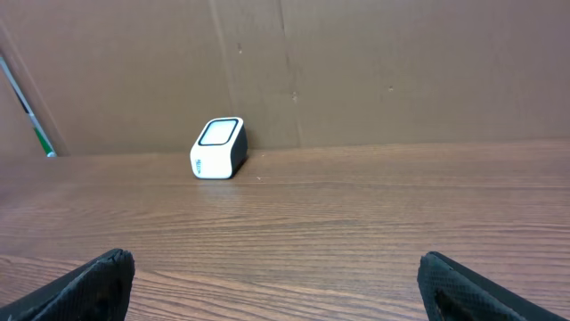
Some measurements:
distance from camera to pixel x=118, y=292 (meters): 0.09
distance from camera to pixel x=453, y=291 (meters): 0.08
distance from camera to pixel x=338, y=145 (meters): 0.63
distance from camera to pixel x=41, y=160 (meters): 0.88
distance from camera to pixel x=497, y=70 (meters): 0.49
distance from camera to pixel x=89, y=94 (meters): 0.77
